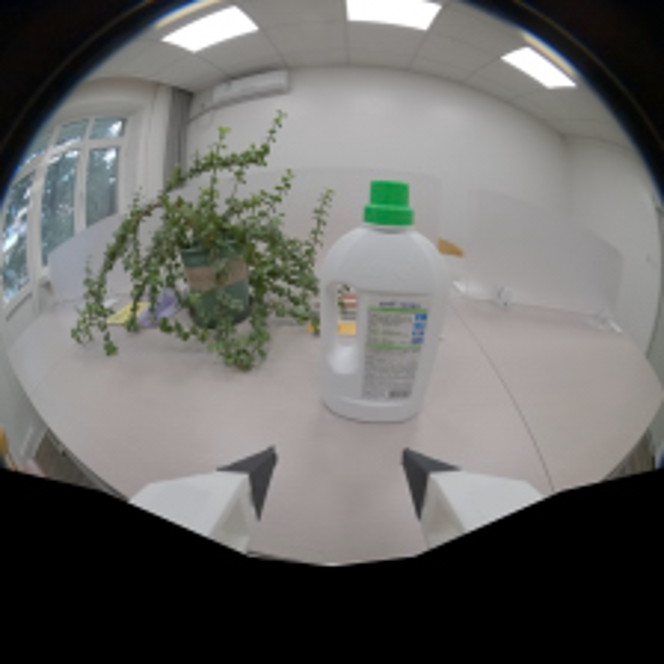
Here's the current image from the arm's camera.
Please work out how wide the white detergent bottle is. Measure in cm.

About 11.9 centimetres.

Determine the distance from the white detergent bottle at 380,374 to the green screw cap at 389,206. Measure in cm.

Roughly 16.4 centimetres.

I need to know which is nearer the camera, the white detergent bottle or the dark green pot.

Should be the white detergent bottle.

